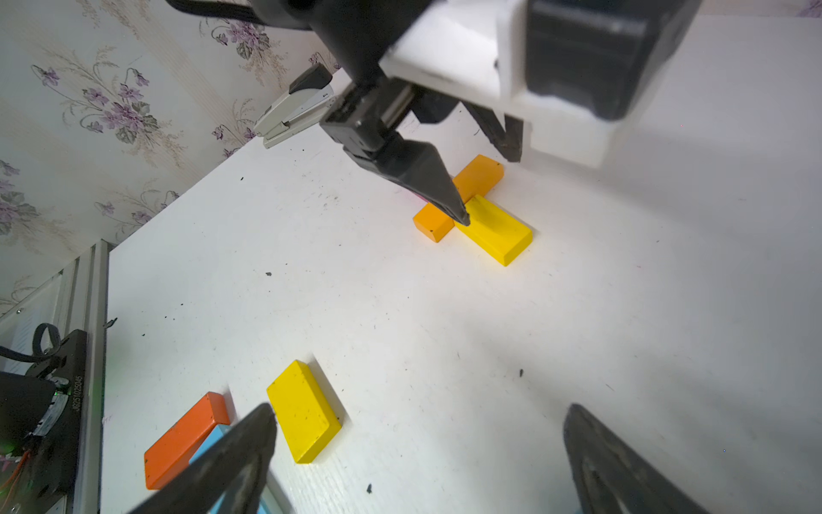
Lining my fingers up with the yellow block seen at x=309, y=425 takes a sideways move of 7.1 cm left.
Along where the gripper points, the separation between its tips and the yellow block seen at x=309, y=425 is 6.3 cm.
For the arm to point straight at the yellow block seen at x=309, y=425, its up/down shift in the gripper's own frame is 9.5 cm down.
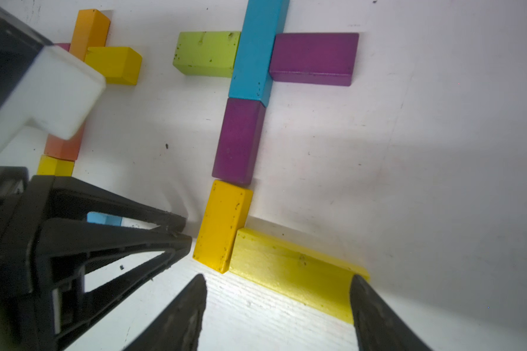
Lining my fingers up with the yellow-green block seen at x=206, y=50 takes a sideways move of 5.7 cm left.
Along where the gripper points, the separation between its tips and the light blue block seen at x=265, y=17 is 12.4 cm.
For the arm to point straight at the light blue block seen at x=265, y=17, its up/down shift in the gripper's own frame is 11.9 cm up.
